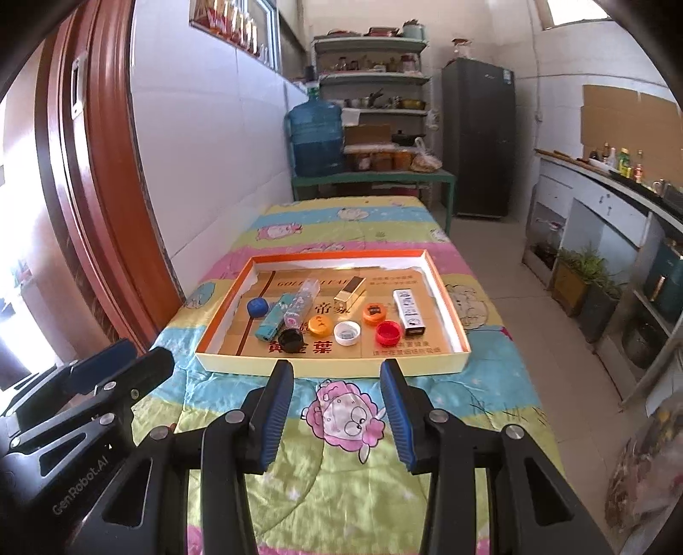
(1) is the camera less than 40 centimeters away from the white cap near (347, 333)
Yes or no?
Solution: Yes
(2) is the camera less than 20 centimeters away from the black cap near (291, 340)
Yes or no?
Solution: No
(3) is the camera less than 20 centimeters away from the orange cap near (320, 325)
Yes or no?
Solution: No
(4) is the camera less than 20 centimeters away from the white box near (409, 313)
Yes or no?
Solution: No
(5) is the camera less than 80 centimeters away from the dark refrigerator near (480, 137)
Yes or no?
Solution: No
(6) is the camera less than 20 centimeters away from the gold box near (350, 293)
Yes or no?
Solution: No
